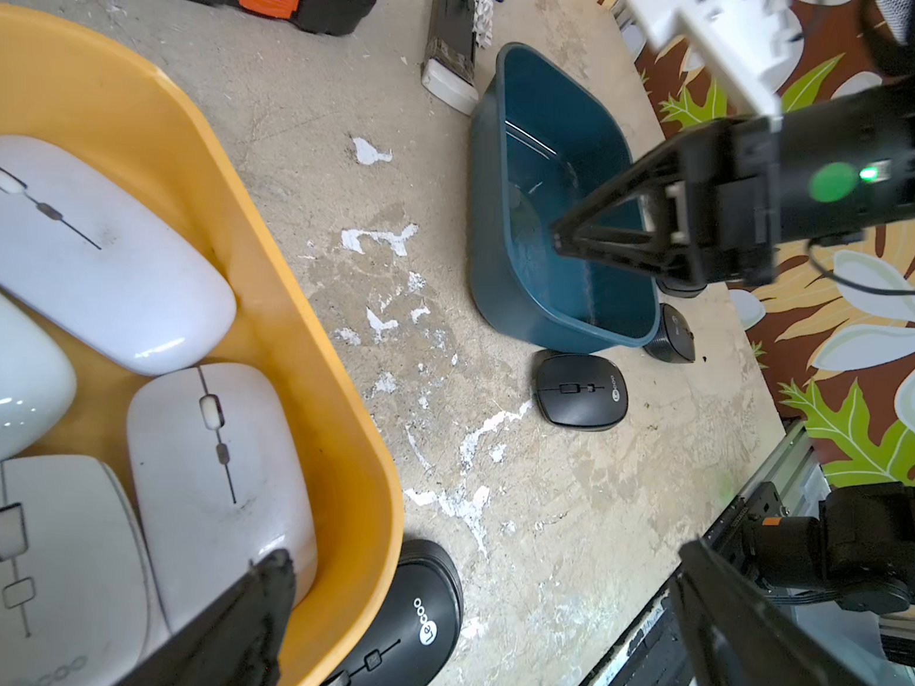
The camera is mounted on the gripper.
> how far should the hand go to the side and up or down to be in front of the dark teal plastic tub at [520, 293]
1.7 cm right, 0.1 cm up
> Does the ray from the fingers go within 3 cm of the rounded yellow plastic tub at [325, 366]?
no
> With 10 cm more along my pointing direction, would I still be short of the dark teal plastic tub at [520, 293]?
yes
> How much distance separates the camera from the rounded yellow plastic tub at [325, 366]?
approximately 16.6 cm
